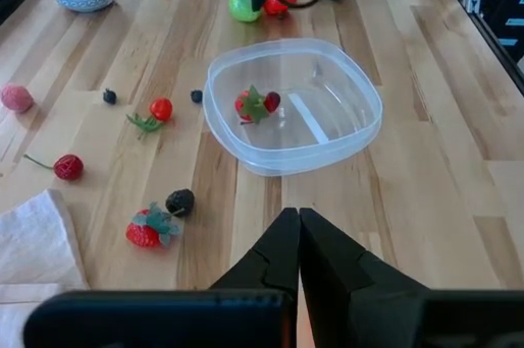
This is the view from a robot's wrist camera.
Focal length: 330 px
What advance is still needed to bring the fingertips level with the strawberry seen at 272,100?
27.7 cm

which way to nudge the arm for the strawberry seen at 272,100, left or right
left

